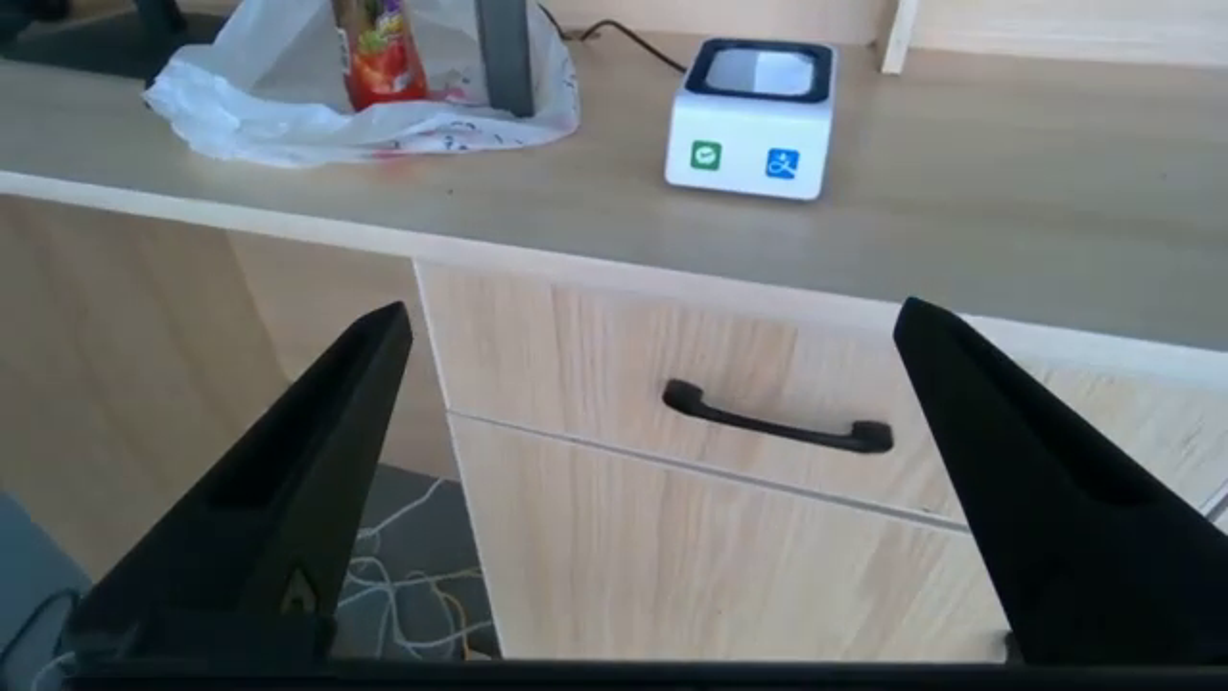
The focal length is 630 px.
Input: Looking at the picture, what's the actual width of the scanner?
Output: About 88 mm
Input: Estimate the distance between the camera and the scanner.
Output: About 355 mm
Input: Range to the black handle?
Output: About 356 mm
